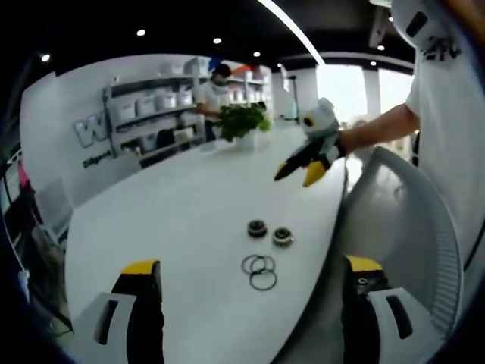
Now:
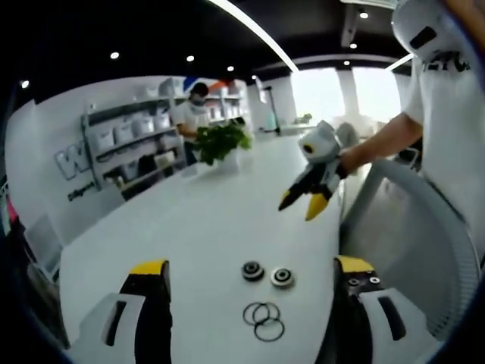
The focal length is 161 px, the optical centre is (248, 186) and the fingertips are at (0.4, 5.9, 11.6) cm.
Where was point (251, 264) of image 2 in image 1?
[256, 222]
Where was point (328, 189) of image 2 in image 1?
[326, 158]
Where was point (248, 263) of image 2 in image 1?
[253, 221]
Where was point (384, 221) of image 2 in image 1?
[381, 205]
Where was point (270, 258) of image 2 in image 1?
[273, 219]
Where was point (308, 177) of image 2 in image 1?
[306, 150]
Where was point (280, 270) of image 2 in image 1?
[281, 228]
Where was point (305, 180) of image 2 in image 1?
[302, 153]
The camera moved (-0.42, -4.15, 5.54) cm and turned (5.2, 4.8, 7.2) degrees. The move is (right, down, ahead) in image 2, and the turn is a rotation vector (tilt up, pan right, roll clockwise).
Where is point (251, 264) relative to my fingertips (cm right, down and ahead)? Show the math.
Match in image 1: (256, 222)
Lens distortion: too large to triangulate
Estimated depth ≈ 28.4 cm
Right of the camera ≈ 0.6 cm
Down from the camera ≈ 15.1 cm
Offset = (right, down, depth) - fingertips = (0.6, 15.1, 28.4) - (0.4, 5.9, 11.6) = (0.2, 9.2, 16.8) cm
If I closed now, would that point be between the fingertips? no
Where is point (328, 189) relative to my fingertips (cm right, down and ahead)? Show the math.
Match in image 1: (326, 158)
Lens distortion: too large to triangulate
Estimated depth ≈ 25.7 cm
Right of the camera ≈ 14.0 cm
Down from the camera ≈ 0.5 cm
Offset = (right, down, depth) - fingertips = (14.0, 0.5, 25.7) - (0.4, 5.9, 11.6) = (13.6, -5.4, 14.1) cm
If I closed now, would that point be between the fingertips? no
